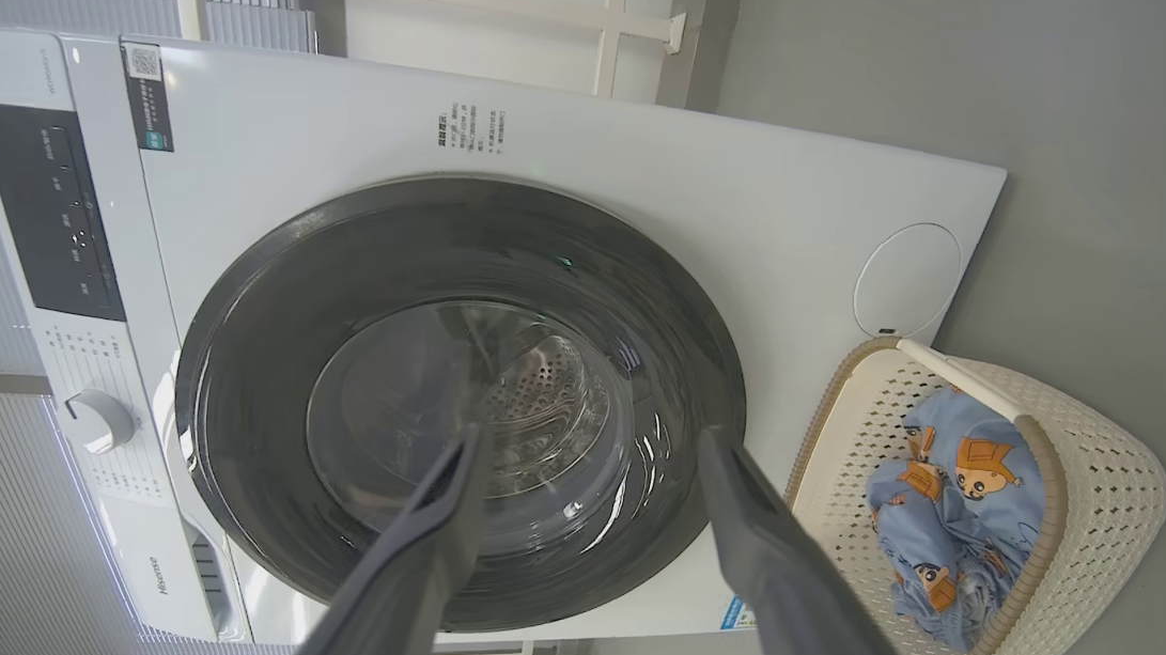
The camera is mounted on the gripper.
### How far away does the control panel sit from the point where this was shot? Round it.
Roughly 0.39 meters.

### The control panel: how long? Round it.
Roughly 0.16 meters.

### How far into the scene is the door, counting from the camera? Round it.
Roughly 0.38 meters.

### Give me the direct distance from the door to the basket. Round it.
Roughly 0.57 meters.

